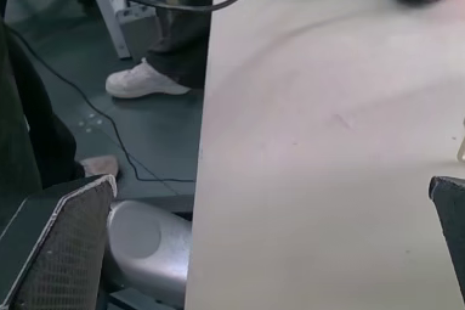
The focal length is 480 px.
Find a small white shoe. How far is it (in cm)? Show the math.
Location: (137, 82)
Opposite edges: (145, 61), (147, 93)
Apparent size = sqrt((147 - 145)^2 + (93 - 61)^2) = 32 px
Actual size: about 10.0 cm
Distance from the camera = focal length * actual size / apparent size = 480 * 10.0 / 32 = 150.0 cm
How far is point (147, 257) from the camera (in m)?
0.47
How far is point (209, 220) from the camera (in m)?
0.36
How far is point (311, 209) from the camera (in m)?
0.35
